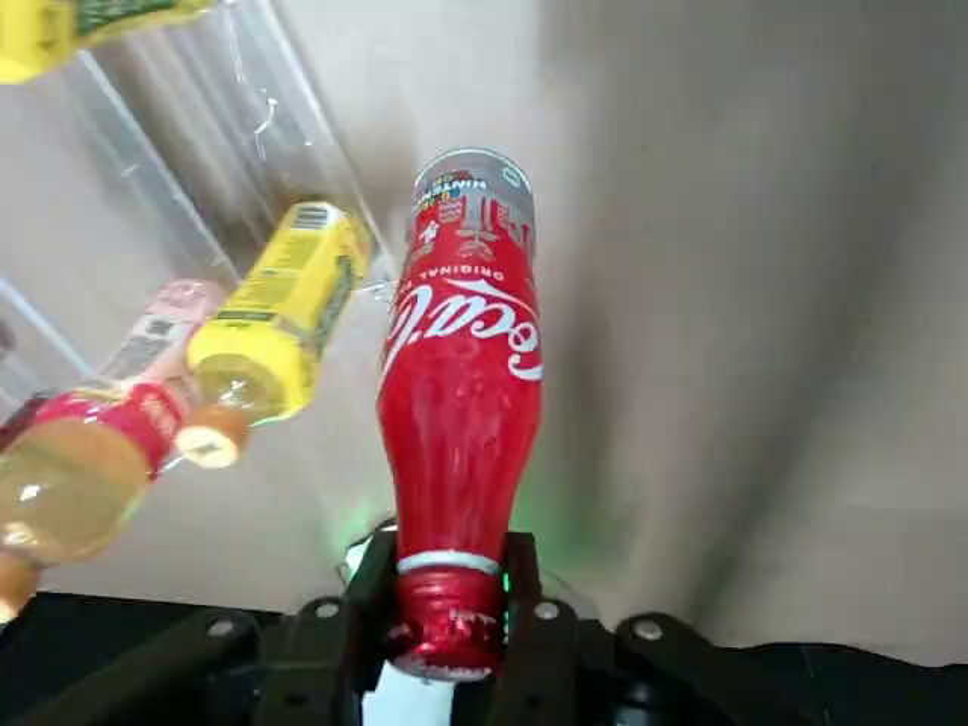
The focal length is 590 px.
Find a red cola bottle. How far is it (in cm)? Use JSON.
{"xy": [459, 404], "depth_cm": 15.2}
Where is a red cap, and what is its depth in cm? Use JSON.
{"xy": [448, 636], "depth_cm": 12.2}
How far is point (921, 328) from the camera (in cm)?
45.5
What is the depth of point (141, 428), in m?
0.305
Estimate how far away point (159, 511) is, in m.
0.719
